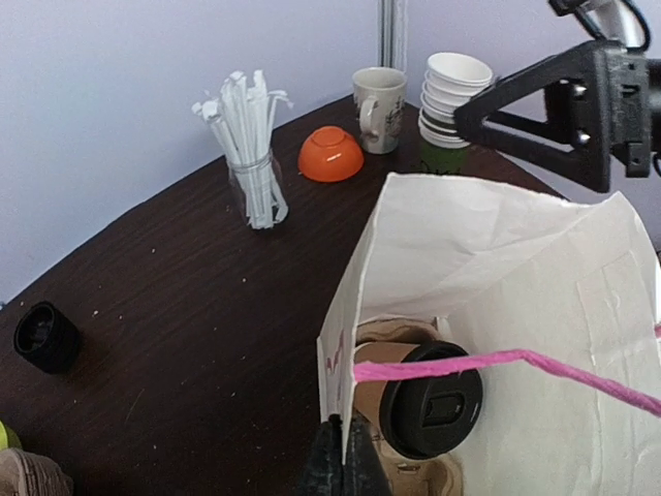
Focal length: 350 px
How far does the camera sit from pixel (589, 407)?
about 13.9 centimetres
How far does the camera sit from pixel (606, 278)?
about 14.3 centimetres
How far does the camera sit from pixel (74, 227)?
about 51.8 centimetres
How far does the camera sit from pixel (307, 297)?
about 44.6 centimetres
